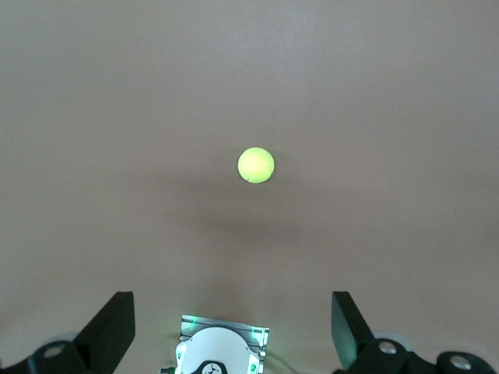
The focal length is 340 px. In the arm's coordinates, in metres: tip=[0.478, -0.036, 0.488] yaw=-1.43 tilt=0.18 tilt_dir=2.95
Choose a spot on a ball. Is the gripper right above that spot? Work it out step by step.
Ball: at (255, 164)
Going straight down, the gripper lands at: (264, 137)
Error right in the image ≈ -0.015 m
Error up in the image ≈ -0.041 m
Image right, in the arm's axes = (cos(yaw), sin(yaw)) = (cos(-1.43), sin(-1.43)) = (0.140, -0.990)
Image up, in the arm's axes = (-sin(yaw), cos(yaw)) = (0.990, 0.140)
Move = error right × image right + error up × image up = -0.015 × (0.140, -0.990) + (-0.041) × (0.990, 0.140) = (-0.043, 0.009) m
Goal = tip + move = (0.478, -0.036) + (-0.043, 0.009) = (0.435, -0.027) m
Distance to move = √((-0.043)² + 0.009²) = 0.044 m
Lined up (within 0.02 m)? 0.044 ≥ 0.02, so no
